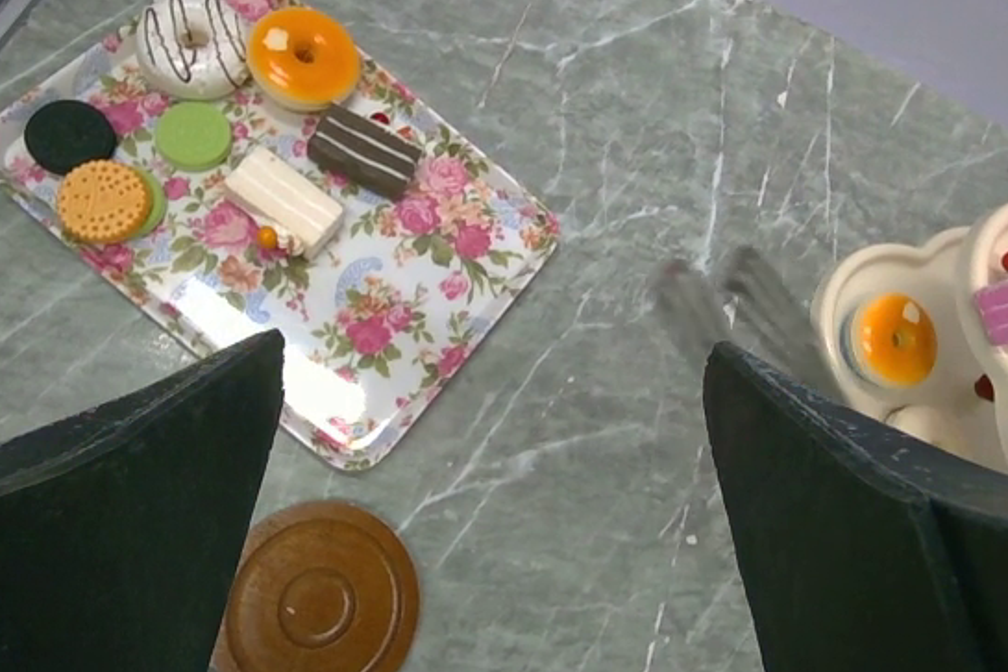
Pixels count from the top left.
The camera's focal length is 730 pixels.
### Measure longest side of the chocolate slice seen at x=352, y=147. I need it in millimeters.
about 64 mm

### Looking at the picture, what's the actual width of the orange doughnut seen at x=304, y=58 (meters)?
about 0.07 m

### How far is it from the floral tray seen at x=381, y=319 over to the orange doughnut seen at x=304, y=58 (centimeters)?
about 18 cm

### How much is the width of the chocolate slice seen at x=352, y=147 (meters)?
about 0.04 m

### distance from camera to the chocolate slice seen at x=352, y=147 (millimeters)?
about 450 mm

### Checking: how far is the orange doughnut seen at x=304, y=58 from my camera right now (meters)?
about 0.47 m

